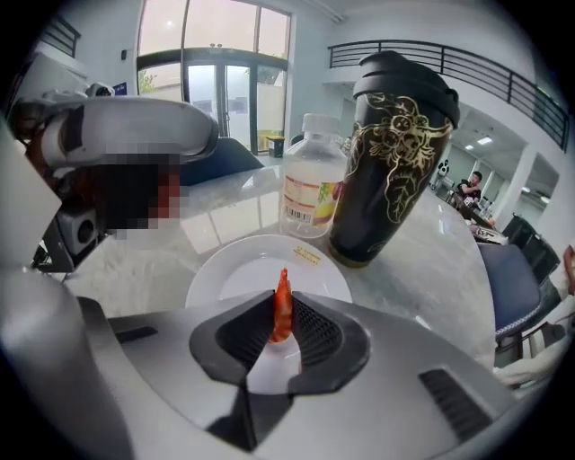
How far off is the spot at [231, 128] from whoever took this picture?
approx. 9.1 ft

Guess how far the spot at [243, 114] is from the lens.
approx. 8.8 ft

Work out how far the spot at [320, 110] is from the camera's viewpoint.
approx. 11.2 ft

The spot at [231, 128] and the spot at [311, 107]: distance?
approx. 8.0 ft

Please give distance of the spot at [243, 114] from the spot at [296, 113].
approx. 4.9 ft

